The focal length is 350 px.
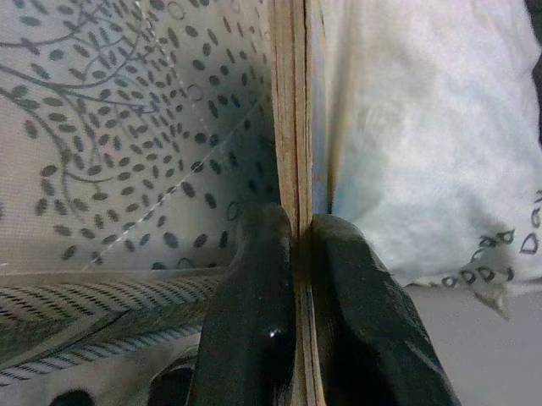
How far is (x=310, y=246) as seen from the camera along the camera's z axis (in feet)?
0.294

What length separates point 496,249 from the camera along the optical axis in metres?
0.271

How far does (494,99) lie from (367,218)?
0.118 metres

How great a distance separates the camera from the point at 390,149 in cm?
23.5

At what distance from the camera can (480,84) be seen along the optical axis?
0.232 meters

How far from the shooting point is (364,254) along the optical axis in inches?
2.79

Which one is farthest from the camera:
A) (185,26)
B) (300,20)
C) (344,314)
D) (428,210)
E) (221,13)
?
(428,210)

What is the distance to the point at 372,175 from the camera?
0.238m

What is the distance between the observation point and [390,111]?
9.44 inches

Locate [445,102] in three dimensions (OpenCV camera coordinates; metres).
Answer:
(0.114, -0.067, 0.232)

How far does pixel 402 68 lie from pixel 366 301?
8.79 inches

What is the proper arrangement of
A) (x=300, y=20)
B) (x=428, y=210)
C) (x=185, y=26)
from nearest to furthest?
1. (x=300, y=20)
2. (x=185, y=26)
3. (x=428, y=210)

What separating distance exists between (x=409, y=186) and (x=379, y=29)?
119 millimetres

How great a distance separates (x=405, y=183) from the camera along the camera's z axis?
229mm

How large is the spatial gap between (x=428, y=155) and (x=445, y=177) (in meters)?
0.018

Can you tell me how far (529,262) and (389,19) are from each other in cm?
22.7

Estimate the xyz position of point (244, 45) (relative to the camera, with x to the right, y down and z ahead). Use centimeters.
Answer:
(-1.9, -9.4, 20.5)

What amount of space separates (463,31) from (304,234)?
0.227 m

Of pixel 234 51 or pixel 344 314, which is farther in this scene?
pixel 234 51

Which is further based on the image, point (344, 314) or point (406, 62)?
point (406, 62)

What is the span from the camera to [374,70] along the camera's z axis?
24.9 cm

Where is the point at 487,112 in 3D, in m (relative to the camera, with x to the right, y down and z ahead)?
(0.143, -0.061, 0.233)

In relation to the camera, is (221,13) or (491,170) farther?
(491,170)
